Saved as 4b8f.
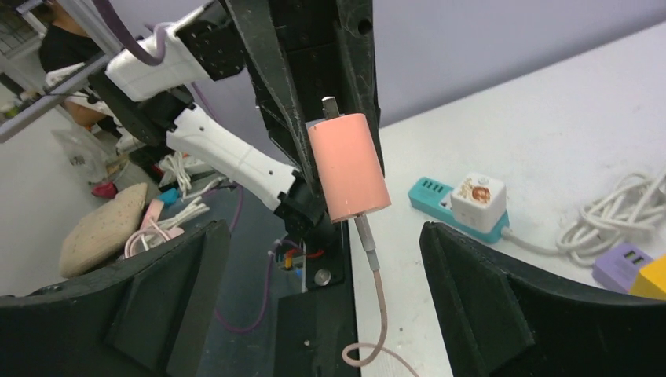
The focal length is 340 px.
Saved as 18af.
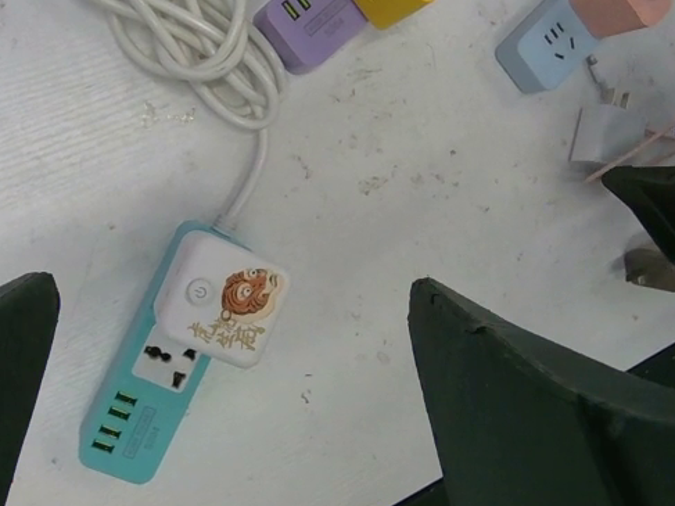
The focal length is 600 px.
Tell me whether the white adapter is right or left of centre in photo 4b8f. Right
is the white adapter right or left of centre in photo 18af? Left
